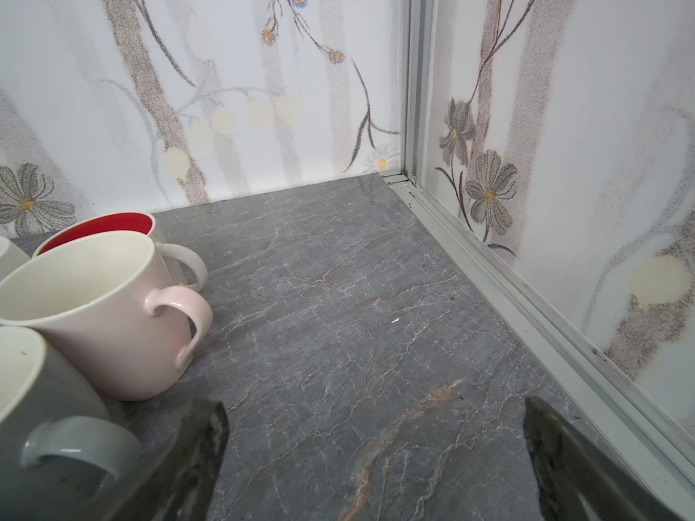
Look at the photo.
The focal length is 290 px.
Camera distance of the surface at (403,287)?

About 307 millimetres.

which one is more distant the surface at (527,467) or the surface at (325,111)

I'd go with the surface at (325,111).

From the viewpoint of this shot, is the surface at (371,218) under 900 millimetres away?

yes

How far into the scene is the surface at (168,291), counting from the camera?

Close to 195 millimetres.

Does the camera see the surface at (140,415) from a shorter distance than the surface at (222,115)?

yes

